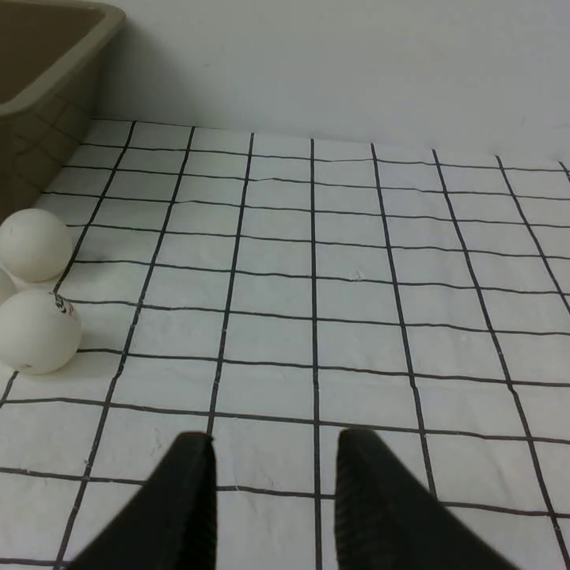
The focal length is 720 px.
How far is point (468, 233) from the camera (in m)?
0.473
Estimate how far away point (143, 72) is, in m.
0.564
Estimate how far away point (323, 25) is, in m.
0.525
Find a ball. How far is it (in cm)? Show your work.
Pixel: (36, 321)
Edge pixels: (37, 290), (37, 374)
Size in pixels = 374 - 290 = 84 px
Physical size ≈ 3.9 cm
Distance from the camera = focal length * physical size / size in pixels = 720 * 3.9 / 84 = 33.4 cm
